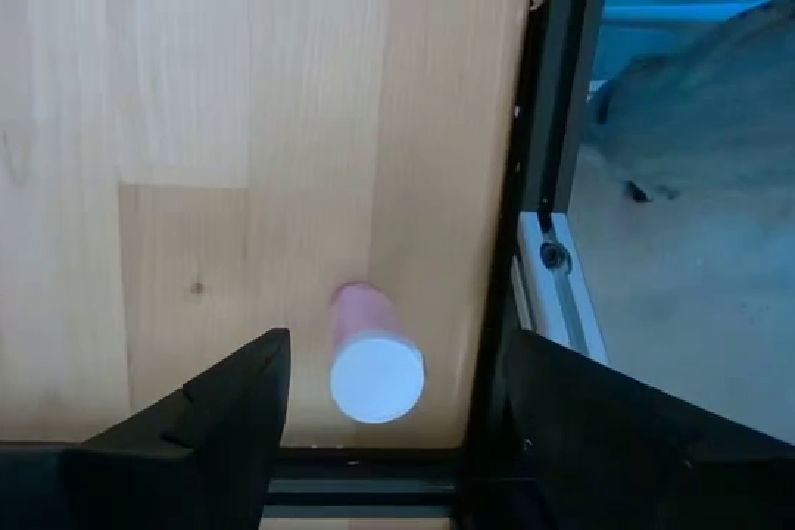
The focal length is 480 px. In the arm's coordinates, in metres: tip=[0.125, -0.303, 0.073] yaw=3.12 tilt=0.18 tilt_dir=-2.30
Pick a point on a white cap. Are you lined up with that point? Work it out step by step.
White cap: at (379, 374)
Where the gripper would land: (374, 312)
Error right in the image ≈ -0.001 m
Error up in the image ≈ -0.014 m
Image right, in the arm's axes = (cos(yaw), sin(yaw)) = (cos(3.12), sin(3.12)) = (-1.000, 0.022)
Image up, in the arm's axes = (-sin(yaw), cos(yaw)) = (-0.022, -1.000)
Move = error right × image right + error up × image up = -0.001 × (-1.000, 0.022) + (-0.014) × (-0.022, -1.000) = (0.001, 0.014) m
New position = tip + move = (0.125, -0.303) + (0.001, 0.014) = (0.126, -0.289) m
Length of the move = √(0.001² + 0.014²) = 0.014 m
Lined up (within 0.02 m)? 0.014 < 0.02, so yes
